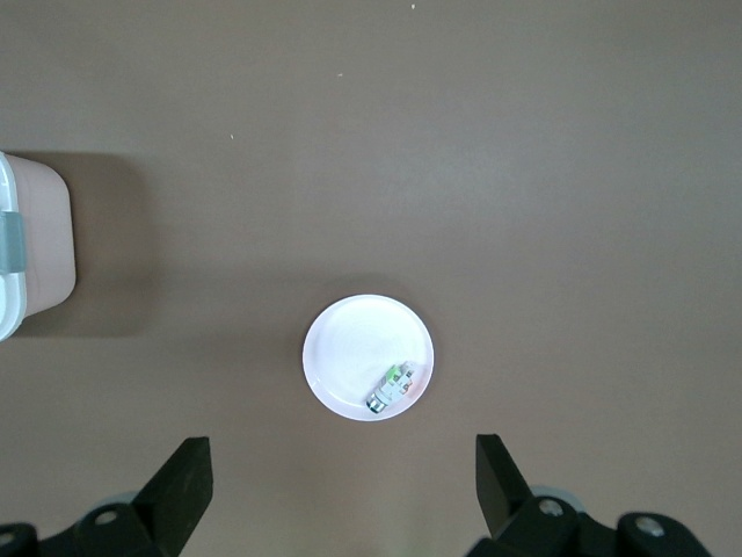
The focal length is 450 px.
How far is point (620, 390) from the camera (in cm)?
65.6
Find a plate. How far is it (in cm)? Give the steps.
Pixel: (366, 333)
Edge pixels: (303, 357), (433, 357)
Span in the image = 433 - 303 = 130 px
Physical span ~ 18.4 cm
Depth = focal length * physical span / span in the image = 450 * 18.4 / 130 = 63.7 cm
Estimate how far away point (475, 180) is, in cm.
61.4
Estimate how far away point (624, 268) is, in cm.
63.1
